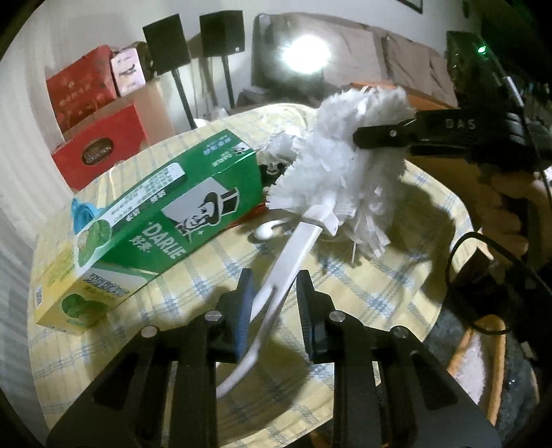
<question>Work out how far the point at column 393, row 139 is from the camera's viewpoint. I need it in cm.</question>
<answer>About 11.9 centimetres from the camera.</answer>
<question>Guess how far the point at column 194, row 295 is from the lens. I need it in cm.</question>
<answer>Somewhere near 15.4 centimetres.</answer>
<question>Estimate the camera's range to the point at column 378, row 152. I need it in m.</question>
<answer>Roughly 0.133 metres from the viewpoint.</answer>
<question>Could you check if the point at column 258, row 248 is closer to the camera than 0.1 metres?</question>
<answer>no</answer>
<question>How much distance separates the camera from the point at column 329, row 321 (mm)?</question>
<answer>It's about 75 millimetres away.</answer>
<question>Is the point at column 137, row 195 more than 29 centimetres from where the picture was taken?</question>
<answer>no</answer>
